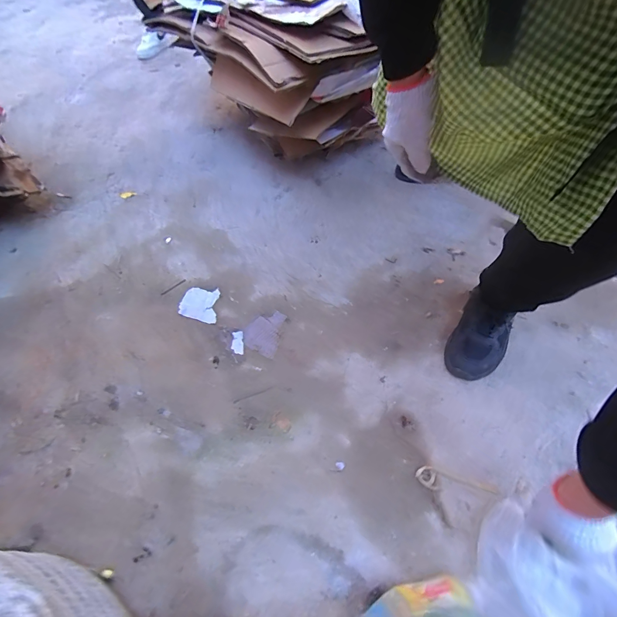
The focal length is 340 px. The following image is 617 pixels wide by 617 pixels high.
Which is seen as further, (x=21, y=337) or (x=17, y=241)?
(x=17, y=241)

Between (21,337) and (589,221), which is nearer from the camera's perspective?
(589,221)

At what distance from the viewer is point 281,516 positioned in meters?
0.554

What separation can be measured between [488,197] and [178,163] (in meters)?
1.098

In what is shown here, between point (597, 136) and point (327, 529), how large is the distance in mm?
626

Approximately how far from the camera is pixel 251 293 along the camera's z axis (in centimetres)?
83.6

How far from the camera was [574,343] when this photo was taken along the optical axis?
2.418 ft

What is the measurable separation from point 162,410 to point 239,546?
0.283 meters

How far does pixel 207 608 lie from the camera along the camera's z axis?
1.595ft

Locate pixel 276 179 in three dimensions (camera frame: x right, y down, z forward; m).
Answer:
(-0.107, -0.432, 1.130)

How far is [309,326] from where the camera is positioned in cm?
77.1

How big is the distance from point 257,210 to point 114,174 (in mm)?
597

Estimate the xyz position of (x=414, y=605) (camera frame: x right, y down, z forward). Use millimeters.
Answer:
(130, 365, 415)

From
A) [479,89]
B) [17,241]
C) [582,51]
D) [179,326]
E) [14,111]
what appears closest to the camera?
[582,51]

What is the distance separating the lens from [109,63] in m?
1.953

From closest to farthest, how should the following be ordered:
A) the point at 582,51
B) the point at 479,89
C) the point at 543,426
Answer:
the point at 582,51 < the point at 479,89 < the point at 543,426

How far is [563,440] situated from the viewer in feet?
1.994

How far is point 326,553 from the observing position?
0.522m

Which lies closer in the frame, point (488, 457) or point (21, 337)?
point (488, 457)

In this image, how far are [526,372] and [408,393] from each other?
0.256 meters

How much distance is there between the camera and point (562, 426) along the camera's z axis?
624 millimetres

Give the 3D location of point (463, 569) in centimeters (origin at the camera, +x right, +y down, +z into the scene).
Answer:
(22.9, 38.7, 50.0)

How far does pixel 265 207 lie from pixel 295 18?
453 millimetres
